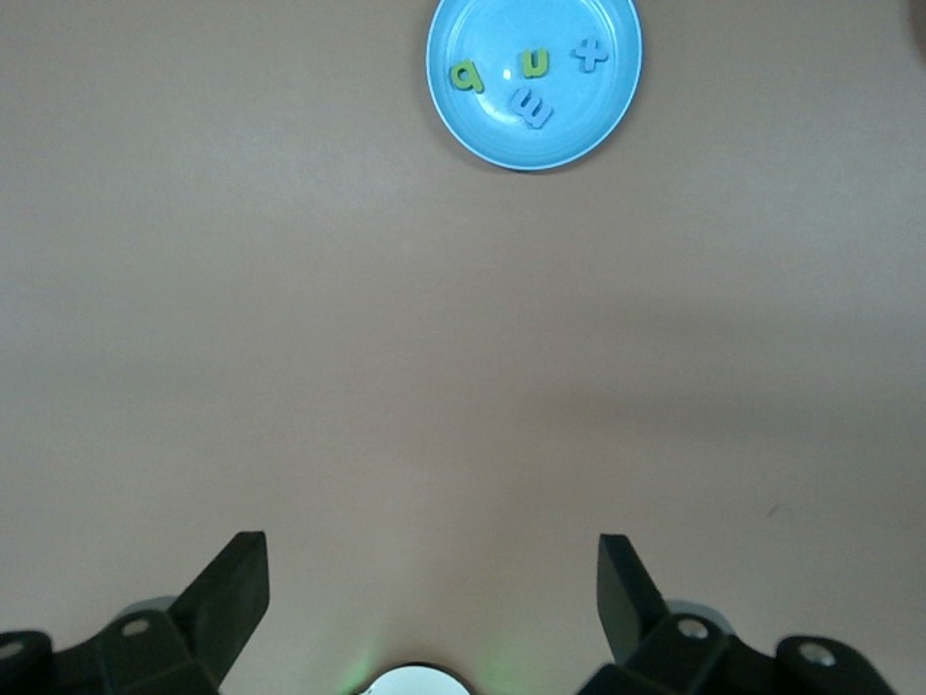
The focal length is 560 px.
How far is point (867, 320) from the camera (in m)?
0.57
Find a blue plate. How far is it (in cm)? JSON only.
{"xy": [531, 78], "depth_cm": 54.0}
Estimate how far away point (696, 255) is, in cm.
56.9
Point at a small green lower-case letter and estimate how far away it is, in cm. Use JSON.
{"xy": [465, 73], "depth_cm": 53.9}
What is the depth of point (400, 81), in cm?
55.3
